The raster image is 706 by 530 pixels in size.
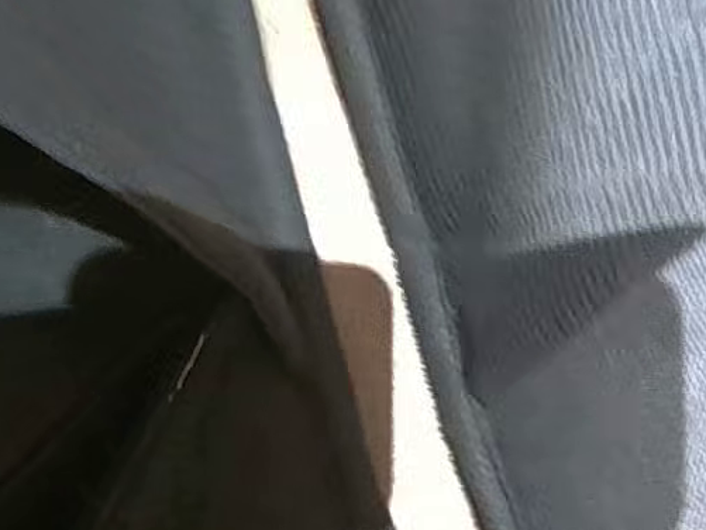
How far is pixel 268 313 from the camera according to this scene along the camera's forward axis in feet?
0.467

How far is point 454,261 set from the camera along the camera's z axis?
14.0cm

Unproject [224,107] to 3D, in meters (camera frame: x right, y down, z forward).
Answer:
(-0.018, -0.023, 0.145)

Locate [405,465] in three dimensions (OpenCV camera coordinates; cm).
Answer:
(0.9, 3.3, 14.8)

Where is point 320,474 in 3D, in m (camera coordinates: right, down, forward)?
(-0.005, 0.033, 0.147)

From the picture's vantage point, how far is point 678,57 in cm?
11.8

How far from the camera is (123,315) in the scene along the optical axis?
135mm

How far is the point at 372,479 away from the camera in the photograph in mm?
147

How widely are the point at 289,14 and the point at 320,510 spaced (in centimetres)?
7.8

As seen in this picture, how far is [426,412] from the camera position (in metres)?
0.147

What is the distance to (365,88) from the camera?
0.474 feet

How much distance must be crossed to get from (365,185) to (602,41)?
4.4 centimetres

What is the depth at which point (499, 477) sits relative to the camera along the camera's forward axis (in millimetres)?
144

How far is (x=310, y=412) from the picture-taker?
0.146m
